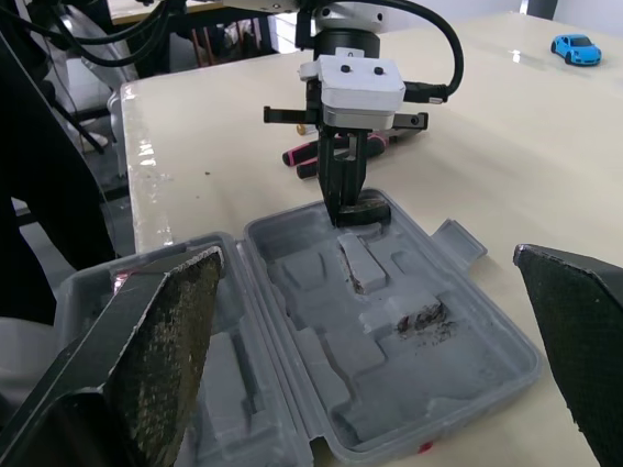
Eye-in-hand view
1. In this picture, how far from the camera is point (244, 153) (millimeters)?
469 millimeters
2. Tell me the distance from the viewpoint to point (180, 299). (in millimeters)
77 millimeters
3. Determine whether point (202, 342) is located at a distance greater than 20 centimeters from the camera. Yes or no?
no
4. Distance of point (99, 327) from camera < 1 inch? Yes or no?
no
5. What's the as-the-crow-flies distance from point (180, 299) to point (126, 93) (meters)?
0.712 meters
